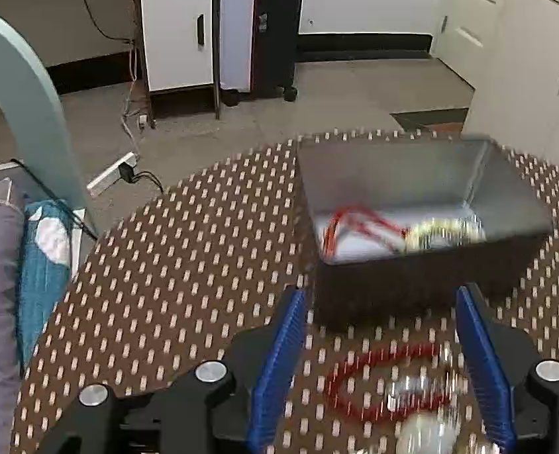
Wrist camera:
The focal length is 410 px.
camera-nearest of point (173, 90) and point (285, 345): Point (285, 345).
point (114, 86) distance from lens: 1.86 m.
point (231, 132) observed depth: 1.57 m.
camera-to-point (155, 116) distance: 1.65 m.
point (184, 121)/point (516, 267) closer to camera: Point (516, 267).
